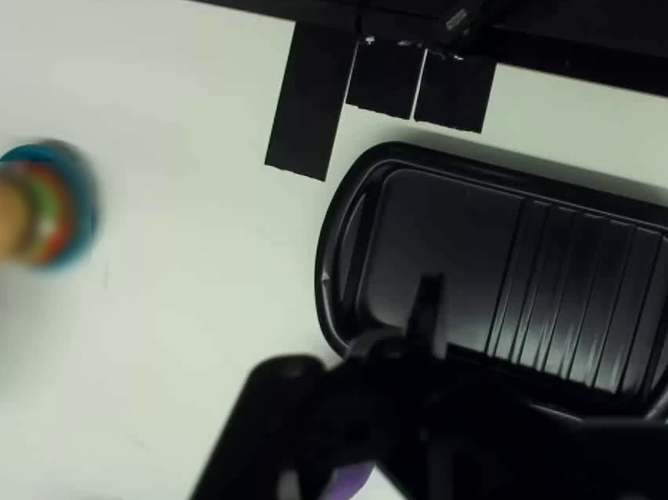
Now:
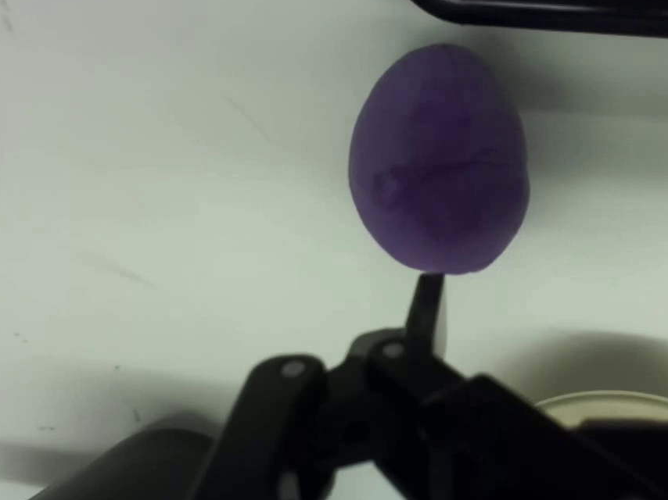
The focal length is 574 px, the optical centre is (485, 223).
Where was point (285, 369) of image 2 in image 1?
on the gripper
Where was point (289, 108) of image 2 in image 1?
hidden
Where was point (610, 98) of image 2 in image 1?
hidden
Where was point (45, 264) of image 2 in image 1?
[94, 427]
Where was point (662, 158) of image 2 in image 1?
hidden
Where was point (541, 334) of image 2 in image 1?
out of view
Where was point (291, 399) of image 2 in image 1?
on the gripper
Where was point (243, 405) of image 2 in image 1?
on the gripper
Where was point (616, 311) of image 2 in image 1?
out of view
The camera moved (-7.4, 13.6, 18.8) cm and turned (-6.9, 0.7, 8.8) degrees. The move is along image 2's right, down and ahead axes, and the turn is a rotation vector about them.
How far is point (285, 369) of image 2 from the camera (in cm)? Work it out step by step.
Match in image 1: it moves with the camera, so can't triangulate
Estimated depth ≈ 10.6 cm
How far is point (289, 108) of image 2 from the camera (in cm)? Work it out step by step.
Match in image 1: hidden, so can't triangulate
Estimated depth ≈ 25.8 cm
